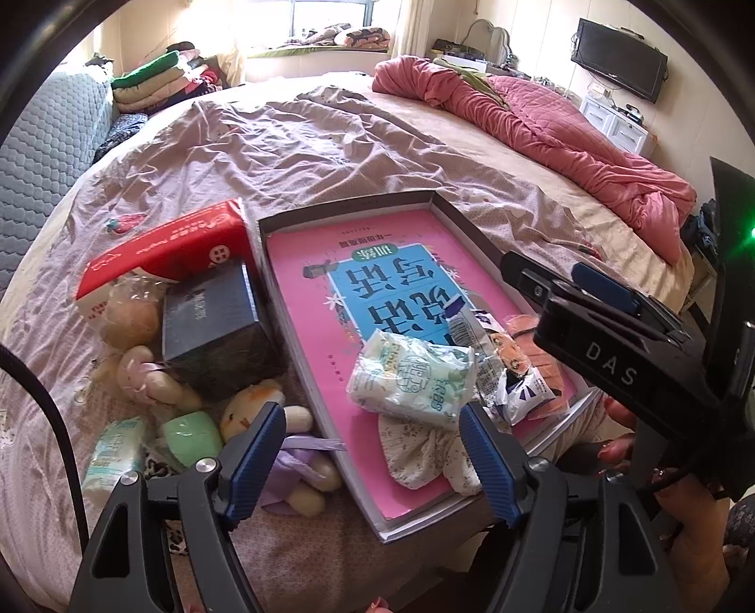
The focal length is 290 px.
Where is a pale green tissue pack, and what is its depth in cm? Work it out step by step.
Location: (411, 377)
Edges: (402, 419), (422, 340)
Span in the image = √((422 − 402)² + (419 − 340)²) = 81 px
True span ≈ 5.3 cm
Distance = focal length × true span / span in the image = 290 × 5.3 / 81 = 19.0 cm
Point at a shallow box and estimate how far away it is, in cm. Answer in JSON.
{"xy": [349, 205], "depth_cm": 31.0}
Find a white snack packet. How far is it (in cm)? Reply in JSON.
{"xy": [515, 382], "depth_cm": 19.6}
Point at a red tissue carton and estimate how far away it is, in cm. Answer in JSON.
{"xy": [161, 250], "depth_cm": 17.9}
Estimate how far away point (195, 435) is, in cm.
15.4
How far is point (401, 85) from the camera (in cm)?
80.9
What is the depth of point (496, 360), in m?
0.207
